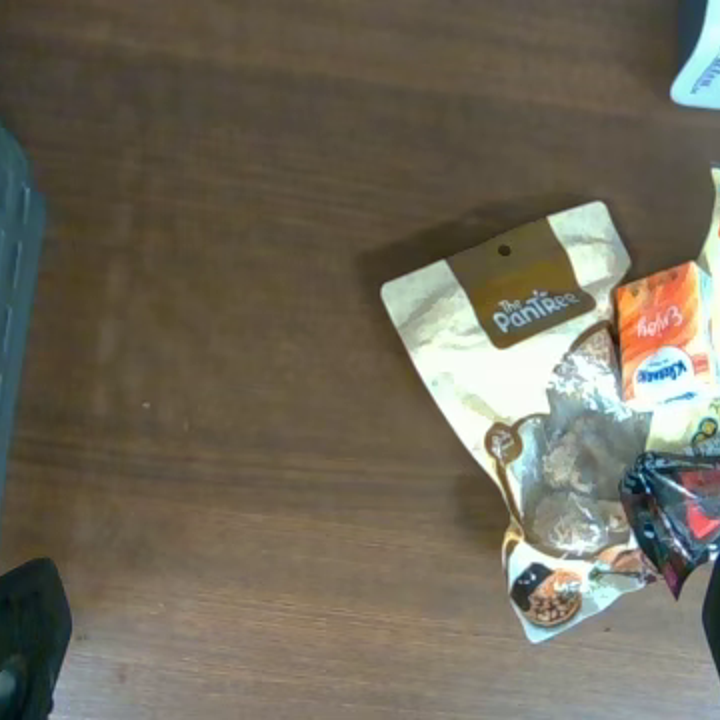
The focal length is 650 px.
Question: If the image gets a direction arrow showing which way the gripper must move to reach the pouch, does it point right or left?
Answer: right

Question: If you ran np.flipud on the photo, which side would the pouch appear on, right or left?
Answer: right

